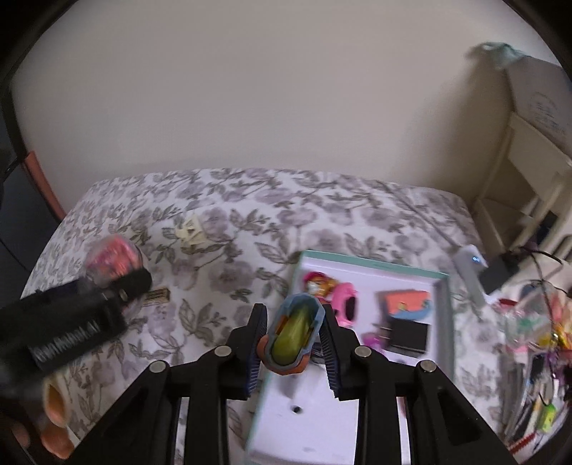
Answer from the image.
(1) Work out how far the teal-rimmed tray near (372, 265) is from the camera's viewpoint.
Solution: 0.300 m
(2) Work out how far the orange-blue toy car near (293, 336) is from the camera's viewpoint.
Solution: 0.091 m
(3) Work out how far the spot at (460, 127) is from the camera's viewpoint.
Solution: 0.321 m
